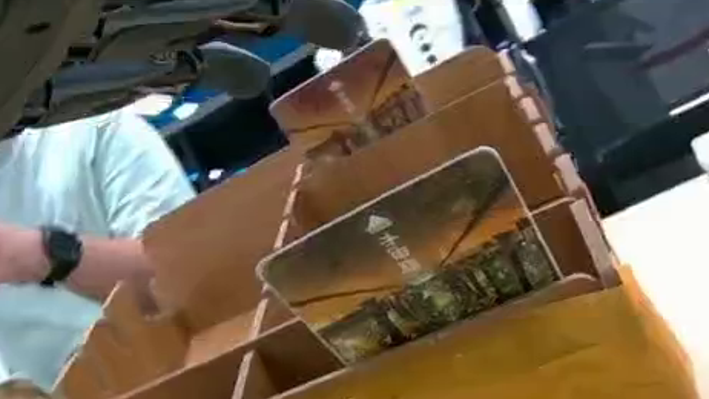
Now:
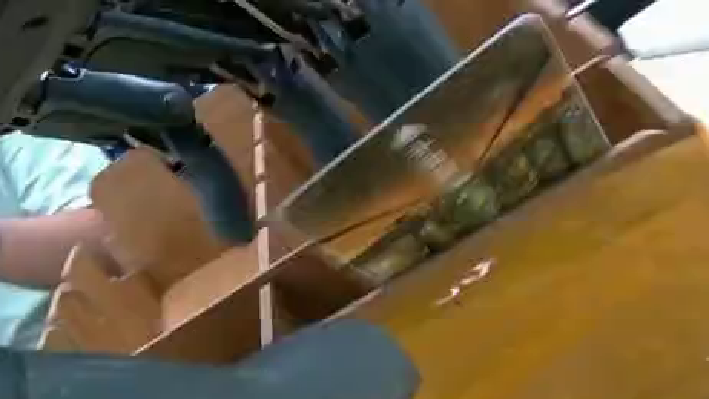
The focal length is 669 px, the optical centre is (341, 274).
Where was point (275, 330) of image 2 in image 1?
[245, 397]
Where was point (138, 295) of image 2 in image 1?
[168, 336]
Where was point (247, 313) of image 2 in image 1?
[230, 376]
